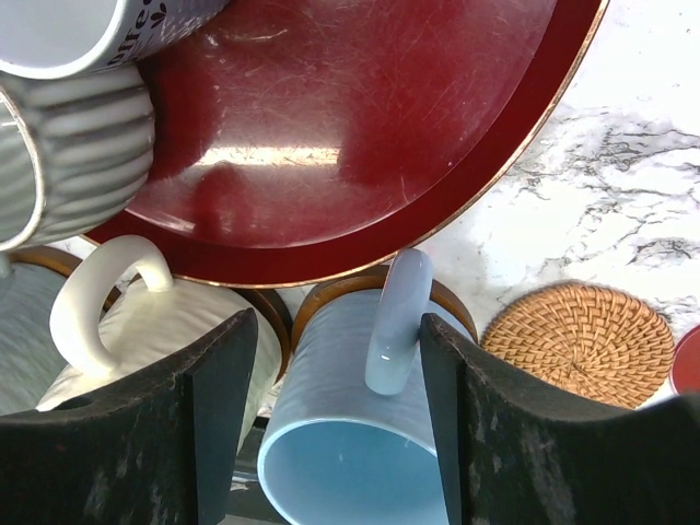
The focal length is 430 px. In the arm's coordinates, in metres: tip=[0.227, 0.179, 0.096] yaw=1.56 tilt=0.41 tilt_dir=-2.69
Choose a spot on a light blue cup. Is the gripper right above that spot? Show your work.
Light blue cup: pixel (348, 456)
Where the gripper would land: (369, 238)
Gap right in the picture: about -0.006 m
Gap up in the picture: about -0.113 m
Picture right, in the arm's axes = (cos(yaw), sin(yaw)) = (cos(1.56), sin(1.56)) = (0.011, 1.000)
Picture up, in the arm's axes = (-sin(yaw), cos(yaw)) = (-1.000, 0.011)
Move = gap right * picture right + gap up * picture up = -0.006 * (0.011, 1.000) + (-0.113) * (-1.000, 0.011) = (0.113, -0.007) m
New position = tip + move = (0.227, 0.179) + (0.113, -0.007) = (0.340, 0.172) m
Distance to move = sqrt(0.113^2 + (-0.007)^2) = 0.113 m
Lined up (within 0.02 m)? 0.113 >= 0.02, so no
